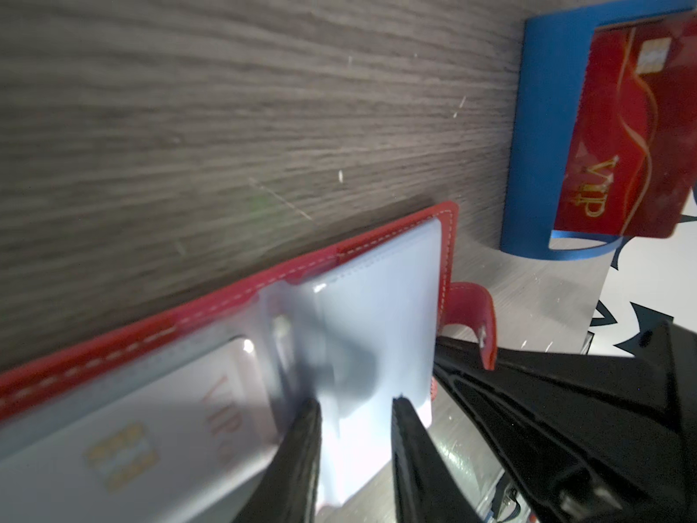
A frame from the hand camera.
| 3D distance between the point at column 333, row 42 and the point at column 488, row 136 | 87 millimetres |
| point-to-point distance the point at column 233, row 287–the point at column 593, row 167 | 164 millimetres |
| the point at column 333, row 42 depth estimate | 68 millimetres |
